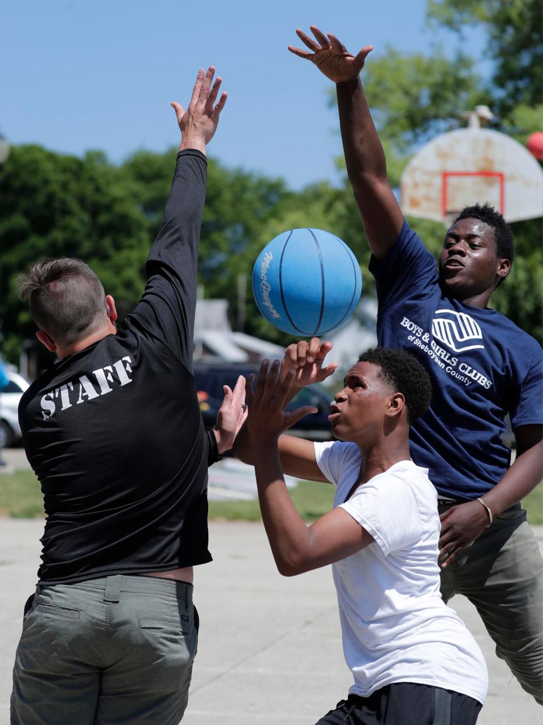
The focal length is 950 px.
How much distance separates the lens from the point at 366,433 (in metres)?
2.89

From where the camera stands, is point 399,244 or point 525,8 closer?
point 399,244

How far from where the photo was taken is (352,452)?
324cm

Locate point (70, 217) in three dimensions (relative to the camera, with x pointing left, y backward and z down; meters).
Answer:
(10.96, -51.62, -7.90)

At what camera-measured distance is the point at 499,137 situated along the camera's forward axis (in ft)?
46.9

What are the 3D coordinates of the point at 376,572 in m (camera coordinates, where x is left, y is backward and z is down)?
(-0.30, -2.74, 0.61)

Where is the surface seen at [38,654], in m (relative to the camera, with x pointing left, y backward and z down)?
(0.67, -2.70, 0.83)

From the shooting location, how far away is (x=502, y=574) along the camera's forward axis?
367 cm

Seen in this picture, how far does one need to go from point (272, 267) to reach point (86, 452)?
3.96 ft

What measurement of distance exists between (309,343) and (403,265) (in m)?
1.05

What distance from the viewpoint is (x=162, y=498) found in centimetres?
276

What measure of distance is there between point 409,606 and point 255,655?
11.8 feet

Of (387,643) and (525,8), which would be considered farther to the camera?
(525,8)

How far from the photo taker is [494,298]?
84.4 feet

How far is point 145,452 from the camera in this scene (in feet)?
8.97

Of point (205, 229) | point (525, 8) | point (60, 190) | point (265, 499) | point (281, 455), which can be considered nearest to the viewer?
point (265, 499)

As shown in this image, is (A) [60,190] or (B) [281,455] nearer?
(B) [281,455]

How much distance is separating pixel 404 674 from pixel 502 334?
4.90ft

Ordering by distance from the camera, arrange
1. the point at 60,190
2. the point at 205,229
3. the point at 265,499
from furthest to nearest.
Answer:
the point at 205,229 > the point at 60,190 > the point at 265,499

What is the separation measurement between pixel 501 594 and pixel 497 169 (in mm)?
11190

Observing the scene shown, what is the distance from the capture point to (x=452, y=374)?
3.55 m

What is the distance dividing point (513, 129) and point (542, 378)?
26393 millimetres

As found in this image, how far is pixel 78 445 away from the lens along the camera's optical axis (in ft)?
8.89
